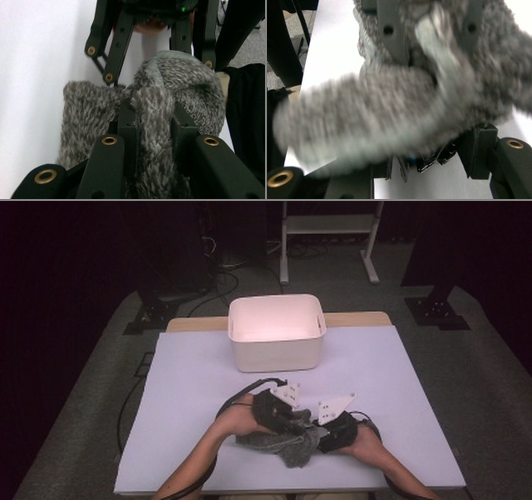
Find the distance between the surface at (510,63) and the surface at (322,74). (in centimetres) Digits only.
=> 16.6
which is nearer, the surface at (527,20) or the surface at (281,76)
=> surface at (527,20)
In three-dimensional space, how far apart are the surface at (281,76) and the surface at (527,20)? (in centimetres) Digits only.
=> 50.1
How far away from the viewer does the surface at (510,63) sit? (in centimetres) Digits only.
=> 5.2
